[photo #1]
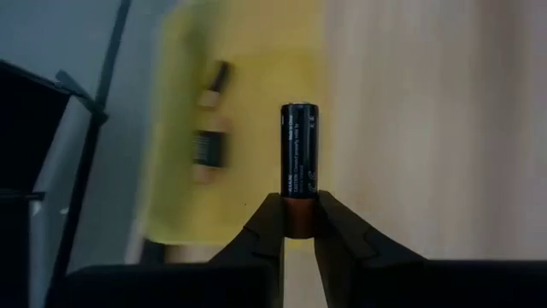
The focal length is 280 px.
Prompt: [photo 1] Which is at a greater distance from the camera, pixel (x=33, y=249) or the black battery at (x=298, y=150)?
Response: Pixel (x=33, y=249) is further.

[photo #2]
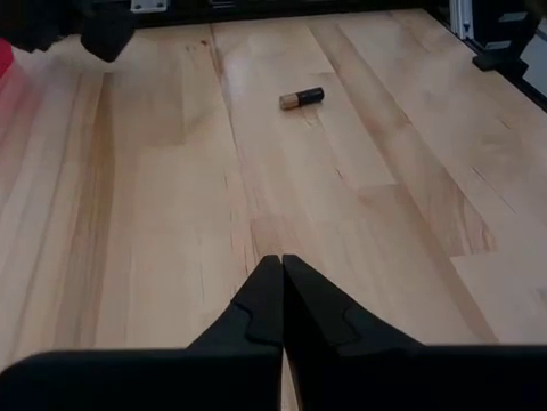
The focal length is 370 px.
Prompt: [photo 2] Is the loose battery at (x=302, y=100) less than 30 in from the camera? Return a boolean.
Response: true

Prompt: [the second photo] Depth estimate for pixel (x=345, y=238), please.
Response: 11.3 in.

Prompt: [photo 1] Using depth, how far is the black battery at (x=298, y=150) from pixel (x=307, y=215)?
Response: Looks like 0.9 in.

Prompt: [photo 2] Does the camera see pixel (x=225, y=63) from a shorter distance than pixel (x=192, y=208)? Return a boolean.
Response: false

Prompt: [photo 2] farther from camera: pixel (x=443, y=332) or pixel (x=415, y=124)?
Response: My answer is pixel (x=415, y=124).

